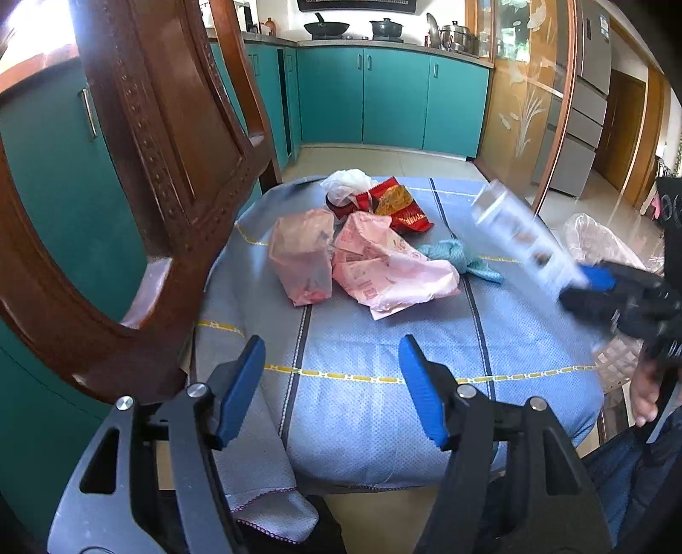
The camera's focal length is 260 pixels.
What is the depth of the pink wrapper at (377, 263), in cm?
22.9
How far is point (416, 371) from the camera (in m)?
0.093
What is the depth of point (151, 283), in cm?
14.2
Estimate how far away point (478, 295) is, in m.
0.239
